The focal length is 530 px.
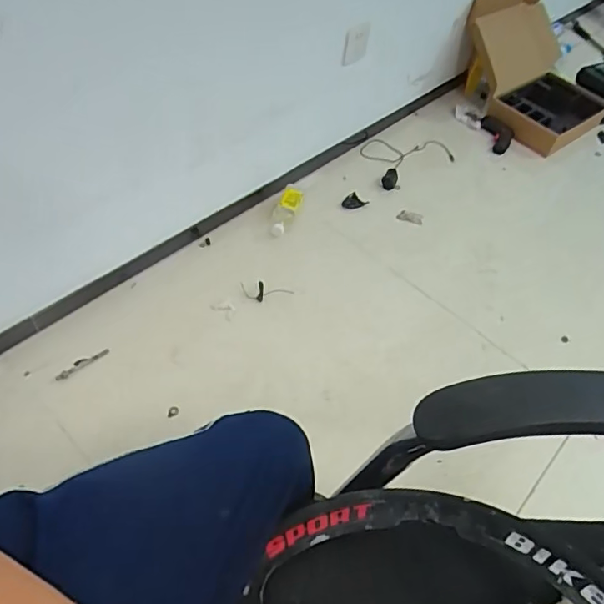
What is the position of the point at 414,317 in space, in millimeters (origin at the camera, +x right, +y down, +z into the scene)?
(257, 35, 1213)

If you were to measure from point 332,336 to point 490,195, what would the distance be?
732mm

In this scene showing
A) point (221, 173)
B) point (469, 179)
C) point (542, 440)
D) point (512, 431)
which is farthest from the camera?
point (469, 179)

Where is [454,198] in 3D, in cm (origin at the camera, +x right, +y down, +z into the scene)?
(43.7, -29.8, 152.3)

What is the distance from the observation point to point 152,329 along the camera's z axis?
113.3cm

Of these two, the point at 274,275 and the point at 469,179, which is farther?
the point at 469,179

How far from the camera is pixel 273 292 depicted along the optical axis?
1210 millimetres

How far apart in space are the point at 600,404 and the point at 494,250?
110.3cm

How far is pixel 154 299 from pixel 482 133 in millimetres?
1224

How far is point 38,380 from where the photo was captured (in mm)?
1041

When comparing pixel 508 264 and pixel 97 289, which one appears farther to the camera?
pixel 508 264

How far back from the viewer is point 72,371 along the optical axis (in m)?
1.059

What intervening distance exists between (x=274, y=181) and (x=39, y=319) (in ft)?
2.228

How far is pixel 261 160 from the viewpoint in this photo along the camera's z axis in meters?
1.406

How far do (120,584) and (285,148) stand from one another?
3.977ft

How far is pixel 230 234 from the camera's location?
4.325 ft

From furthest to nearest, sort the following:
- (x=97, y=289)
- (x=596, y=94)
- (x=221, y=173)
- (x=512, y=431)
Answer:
(x=596, y=94) → (x=221, y=173) → (x=97, y=289) → (x=512, y=431)

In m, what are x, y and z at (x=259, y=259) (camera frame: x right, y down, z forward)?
(-0.101, -0.101, 1.269)

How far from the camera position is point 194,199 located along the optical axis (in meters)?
1.222

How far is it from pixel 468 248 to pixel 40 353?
1043mm

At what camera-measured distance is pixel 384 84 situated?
5.043 feet

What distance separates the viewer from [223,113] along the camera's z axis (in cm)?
117.7

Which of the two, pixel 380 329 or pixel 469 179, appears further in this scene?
pixel 469 179
